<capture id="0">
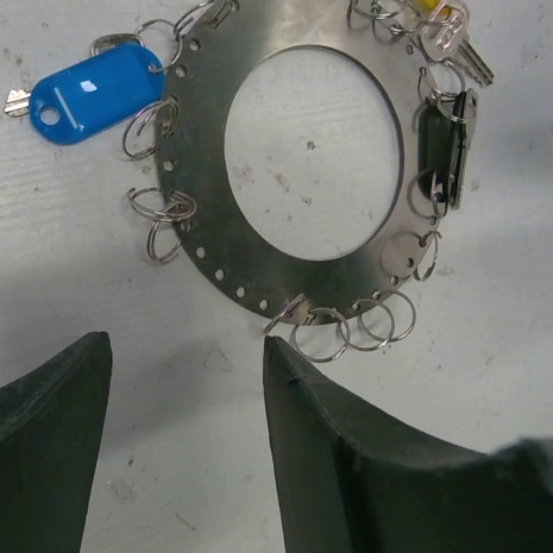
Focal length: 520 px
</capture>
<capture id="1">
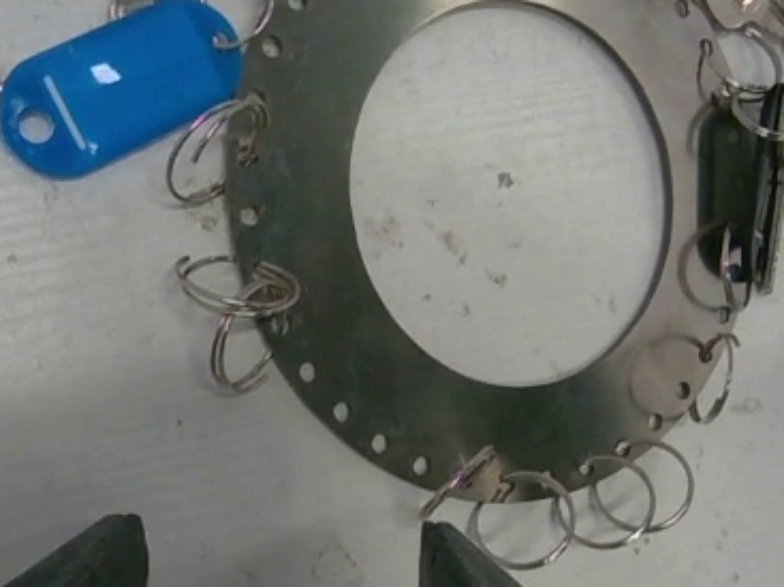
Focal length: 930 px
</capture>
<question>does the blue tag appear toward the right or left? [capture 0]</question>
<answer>left</answer>
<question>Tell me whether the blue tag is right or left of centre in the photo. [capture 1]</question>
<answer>left</answer>
